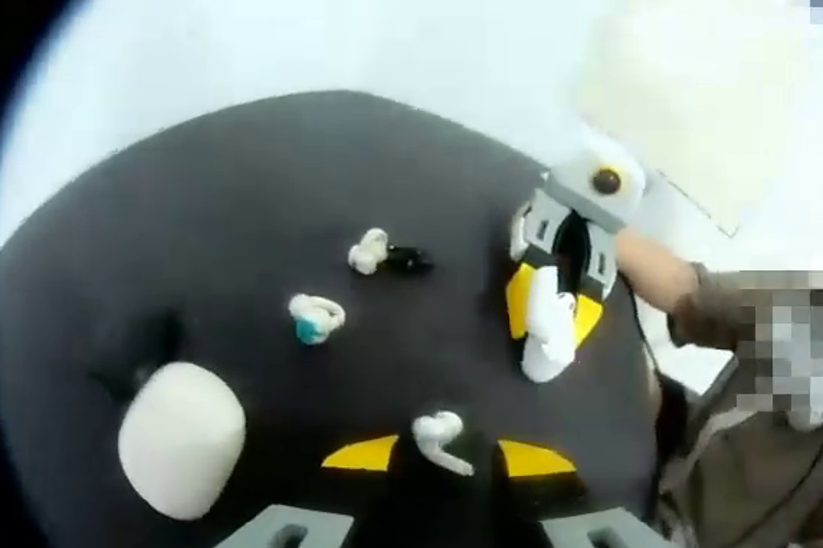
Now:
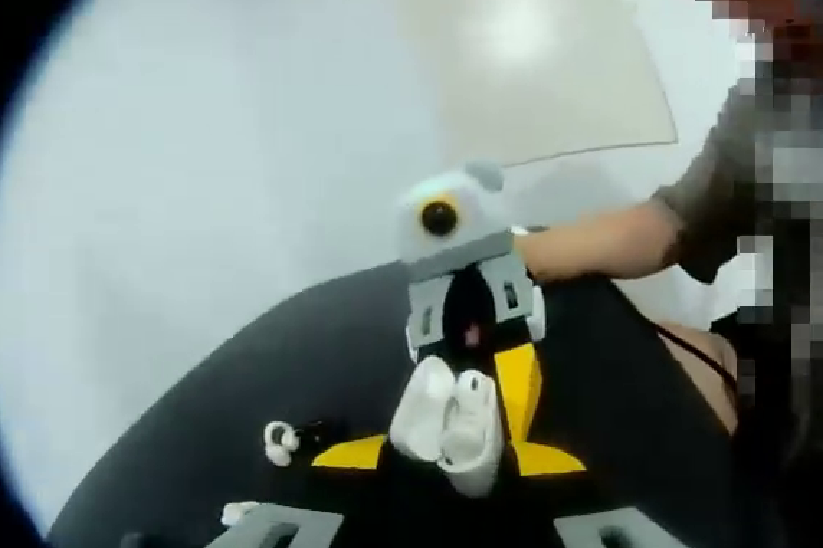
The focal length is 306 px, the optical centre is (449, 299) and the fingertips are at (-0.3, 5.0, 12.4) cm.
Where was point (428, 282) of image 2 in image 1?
[553, 201]
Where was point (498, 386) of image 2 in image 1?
[574, 316]
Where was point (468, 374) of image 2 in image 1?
[569, 297]
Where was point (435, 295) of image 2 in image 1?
[554, 215]
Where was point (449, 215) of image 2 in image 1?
[614, 185]
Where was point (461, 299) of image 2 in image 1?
[569, 230]
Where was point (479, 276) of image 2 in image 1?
[586, 231]
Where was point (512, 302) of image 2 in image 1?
[601, 269]
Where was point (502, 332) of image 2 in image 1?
[587, 284]
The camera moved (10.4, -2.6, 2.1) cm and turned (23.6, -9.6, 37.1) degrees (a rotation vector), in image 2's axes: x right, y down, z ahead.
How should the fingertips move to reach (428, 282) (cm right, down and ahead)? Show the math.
In image 1: (553, 201)
Lens distortion: small
With the camera's turn undone = (553, 201) rotated by (-23.6, 9.6, -37.1) degrees = (558, 263)
Parallax in x = 558 − 428 = 130 px
Pixels from centre = 558 − 449 = 109 px
Depth = (focal length × move right − pixels from centre × move ahead) ÷ parallax = (306 × 10.4 − 109 × 2.1) ÷ 130 = (3182.4 − 228.9) ÷ 130 = 2953.5 ÷ 130 = 22.7 cm
Right of the camera = (x − centre x) × depth ÷ focal length = (428 − 449) × 22.7 ÷ 306 = -1.6 cm
Down from the camera = (y − centre y) × depth ÷ focal length = (282 − 299) × 22.7 ÷ 306 = -1.3 cm
Offset = (right, down, depth) − fingertips = (-1.6, -1.3, 22.7) − (-0.3, 5.0, 12.4) = (-1.3, -6.3, 10.3) cm
Between the fingers? no
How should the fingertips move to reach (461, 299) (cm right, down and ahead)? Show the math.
In image 1: (569, 230)
Lens distortion: small
With the camera's turn undone = (569, 230) rotated by (-23.6, 9.6, -37.1) degrees = (592, 273)
Parallax in x = 592 − 461 = 131 px
Pixels from centre = 592 − 449 = 143 px
Depth = (focal length × move right − pixels from centre × move ahead) ÷ parallax = (306 × 10.4 − 143 × 2.1) ÷ 131 = (3182.4 − 300.3) ÷ 131 = 2882.1 ÷ 131 = 22.0 cm
Right of the camera = (x − centre x) × depth ÷ focal length = (461 − 449) × 22.0 ÷ 306 = 0.9 cm
Down from the camera = (y − centre y) × depth ÷ focal length = (299 − 299) × 22.0 ÷ 306 = 0.0 cm
Offset = (right, down, depth) − fingertips = (0.9, 0.0, 22.0) − (-0.3, 5.0, 12.4) = (1.2, -5.0, 9.6) cm
Between the fingers? no
